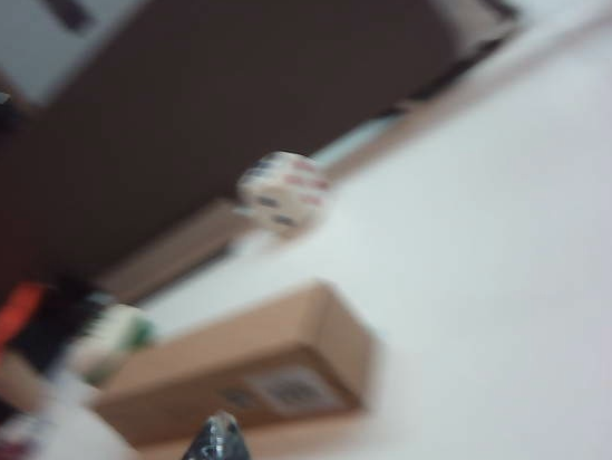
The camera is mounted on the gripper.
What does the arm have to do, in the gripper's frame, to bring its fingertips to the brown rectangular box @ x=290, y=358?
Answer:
In the tool frame, the offset from the fingertips to the brown rectangular box @ x=290, y=358 is 20mm right, 173mm down and 183mm forward.
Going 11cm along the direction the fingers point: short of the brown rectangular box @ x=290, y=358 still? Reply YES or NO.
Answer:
YES
